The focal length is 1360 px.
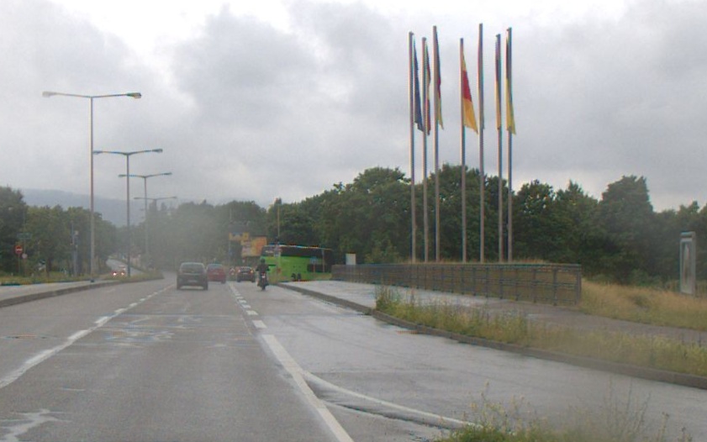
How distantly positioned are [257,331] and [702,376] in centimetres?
1107

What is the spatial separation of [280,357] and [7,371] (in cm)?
516

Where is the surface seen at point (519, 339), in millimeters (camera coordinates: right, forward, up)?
(2970, 25114, -2042)

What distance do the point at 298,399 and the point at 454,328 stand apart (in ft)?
46.3

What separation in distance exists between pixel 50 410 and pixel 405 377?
19.6ft

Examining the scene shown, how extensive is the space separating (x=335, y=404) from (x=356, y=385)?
2037mm

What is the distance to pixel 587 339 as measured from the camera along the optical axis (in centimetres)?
2334

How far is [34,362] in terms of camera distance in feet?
60.0

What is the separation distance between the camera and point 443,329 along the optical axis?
29.0m

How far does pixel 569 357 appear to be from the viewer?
890 inches

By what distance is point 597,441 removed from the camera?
9425mm

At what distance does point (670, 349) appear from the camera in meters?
21.1

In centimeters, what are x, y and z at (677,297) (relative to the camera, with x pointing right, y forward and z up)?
(763, 3346, -175)

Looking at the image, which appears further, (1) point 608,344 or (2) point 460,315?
(2) point 460,315

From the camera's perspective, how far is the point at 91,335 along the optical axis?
24.8 m

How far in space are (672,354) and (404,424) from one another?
9.28m

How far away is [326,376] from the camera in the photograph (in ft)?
57.9

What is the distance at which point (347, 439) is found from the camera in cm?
1138

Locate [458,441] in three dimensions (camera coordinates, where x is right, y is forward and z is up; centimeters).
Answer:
(80, 1058, -162)
